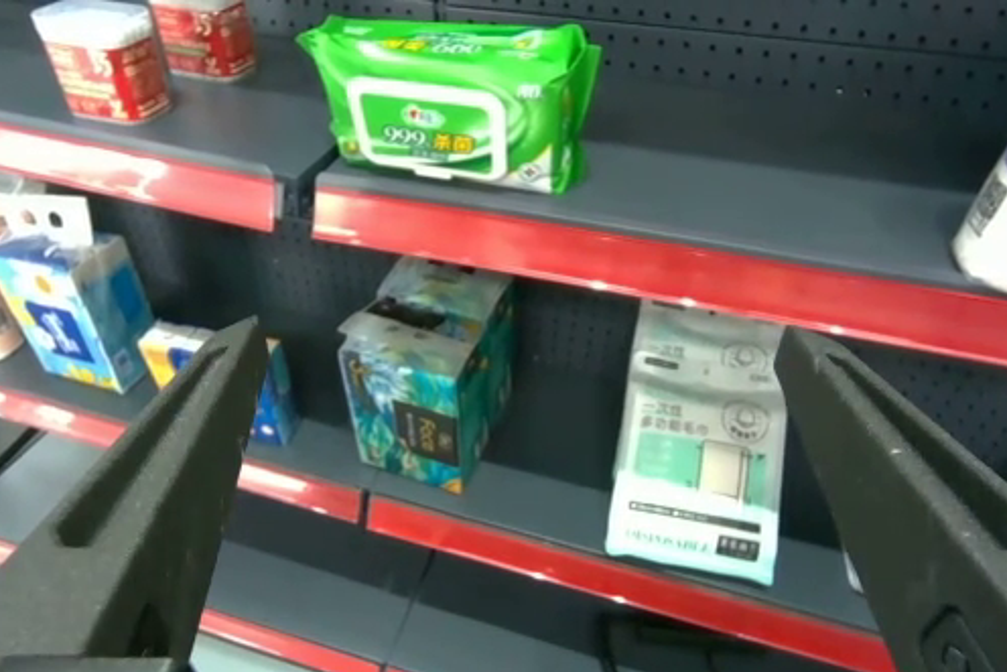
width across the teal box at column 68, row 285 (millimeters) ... 164
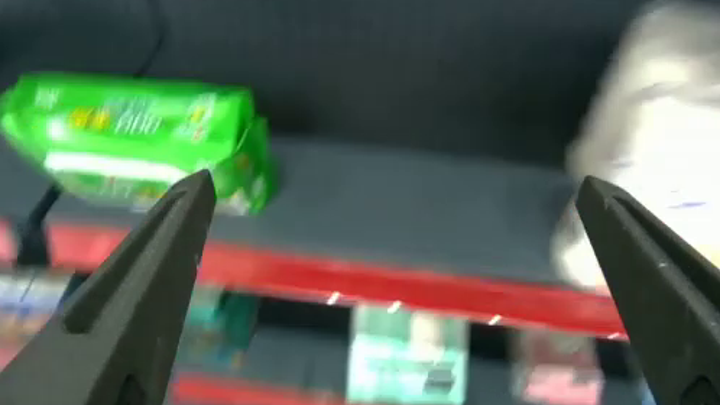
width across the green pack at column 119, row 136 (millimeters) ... 102
